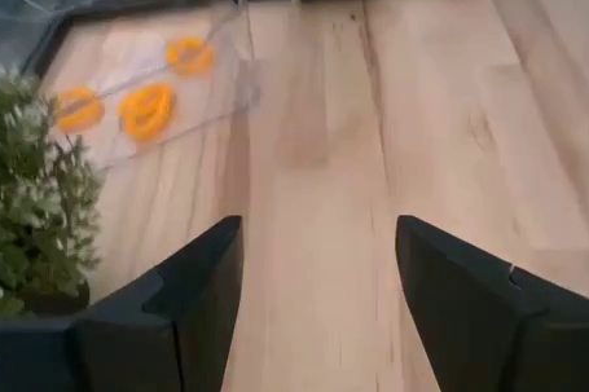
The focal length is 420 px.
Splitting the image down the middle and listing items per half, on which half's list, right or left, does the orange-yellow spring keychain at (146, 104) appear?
Left
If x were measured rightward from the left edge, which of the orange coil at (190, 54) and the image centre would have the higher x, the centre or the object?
The centre
